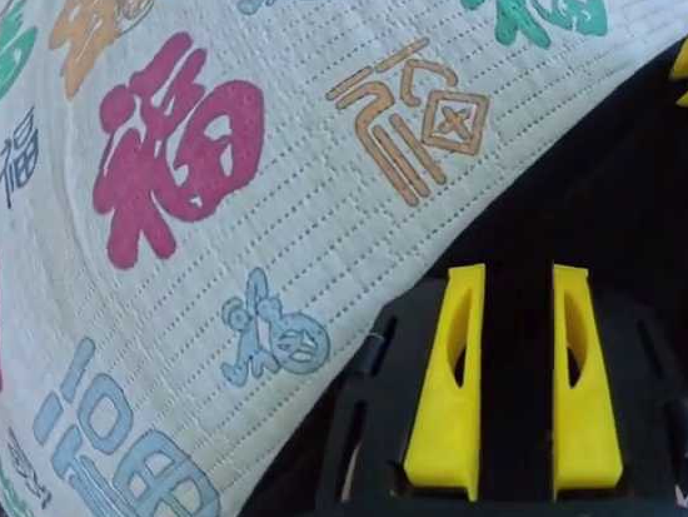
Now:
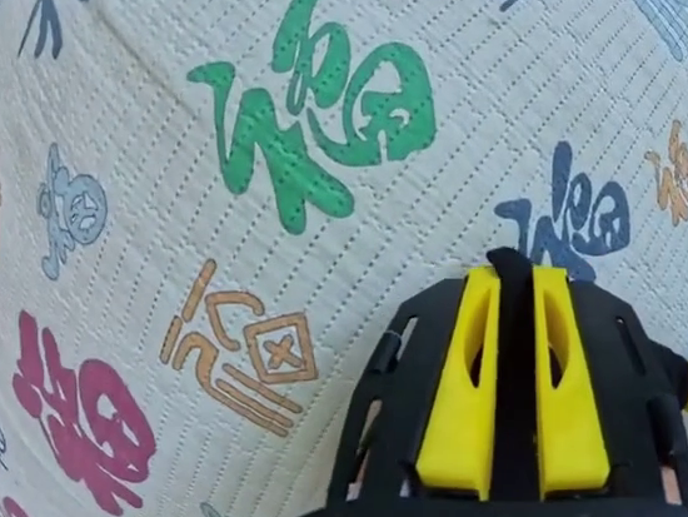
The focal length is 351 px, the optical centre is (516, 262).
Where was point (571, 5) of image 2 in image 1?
[685, 6]
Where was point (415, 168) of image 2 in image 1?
[592, 43]
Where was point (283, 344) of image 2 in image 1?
[459, 115]
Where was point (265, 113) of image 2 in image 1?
out of view
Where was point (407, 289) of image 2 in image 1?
[576, 110]
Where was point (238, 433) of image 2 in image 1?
[366, 184]
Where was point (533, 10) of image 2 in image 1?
out of view
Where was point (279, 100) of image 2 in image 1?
out of view
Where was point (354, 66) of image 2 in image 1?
out of view
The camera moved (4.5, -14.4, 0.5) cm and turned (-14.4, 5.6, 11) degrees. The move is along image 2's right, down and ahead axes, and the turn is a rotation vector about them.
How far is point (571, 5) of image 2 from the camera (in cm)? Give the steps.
Same point in image 1: (685, 6)
Lens distortion: too large to triangulate
Depth by eye: about 17.7 cm
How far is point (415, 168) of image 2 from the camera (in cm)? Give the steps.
Same point in image 1: (592, 43)
Lens distortion: too large to triangulate
Depth by eye: about 15.1 cm
